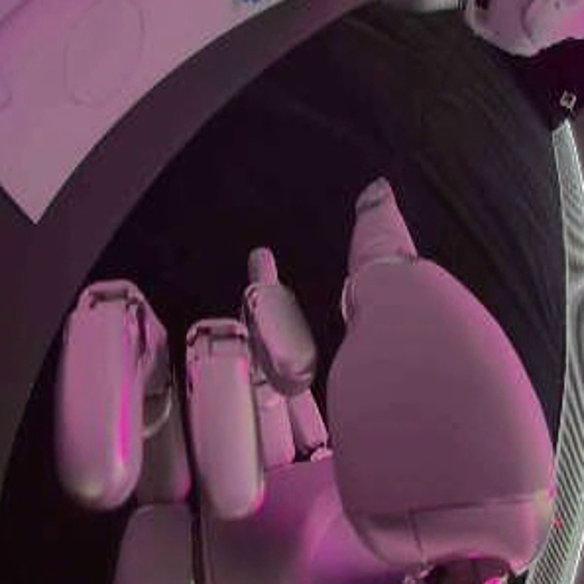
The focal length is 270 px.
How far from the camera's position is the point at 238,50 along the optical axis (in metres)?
0.262

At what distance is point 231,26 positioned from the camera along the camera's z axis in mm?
216

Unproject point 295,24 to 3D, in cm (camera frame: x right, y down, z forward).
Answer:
(-0.6, -31.8, 32.2)

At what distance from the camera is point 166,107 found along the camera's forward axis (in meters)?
0.222

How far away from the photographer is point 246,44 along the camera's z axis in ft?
0.871

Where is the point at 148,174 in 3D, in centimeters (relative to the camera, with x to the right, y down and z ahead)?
(-15.9, -10.2, 26.2)

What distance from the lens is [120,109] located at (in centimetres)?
16.8

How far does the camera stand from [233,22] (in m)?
0.215

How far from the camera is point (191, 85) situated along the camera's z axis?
0.234 m

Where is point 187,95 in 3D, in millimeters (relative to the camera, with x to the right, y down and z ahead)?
(-112, -161, 240)

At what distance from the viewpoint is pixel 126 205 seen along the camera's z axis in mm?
254

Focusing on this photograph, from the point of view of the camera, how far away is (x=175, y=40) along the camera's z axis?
0.568ft

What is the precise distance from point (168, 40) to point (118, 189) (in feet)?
0.393
